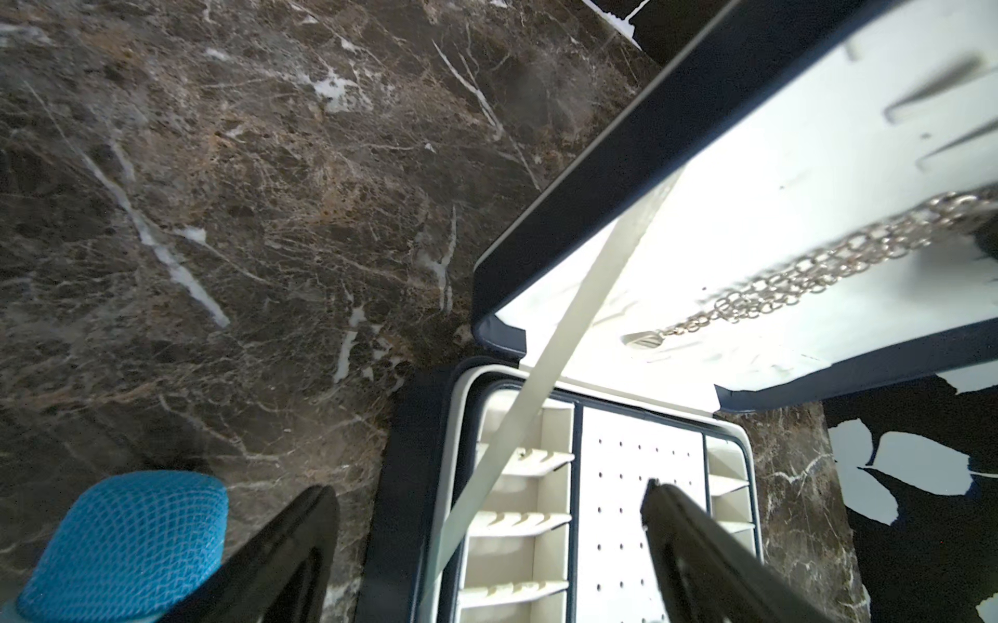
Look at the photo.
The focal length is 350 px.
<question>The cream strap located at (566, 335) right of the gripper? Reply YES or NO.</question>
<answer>YES</answer>
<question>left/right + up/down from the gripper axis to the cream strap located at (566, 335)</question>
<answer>The gripper should go 20 millimeters right and 39 millimeters up.</answer>
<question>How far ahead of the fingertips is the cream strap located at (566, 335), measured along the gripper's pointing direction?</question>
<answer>Something like 17 millimeters.</answer>
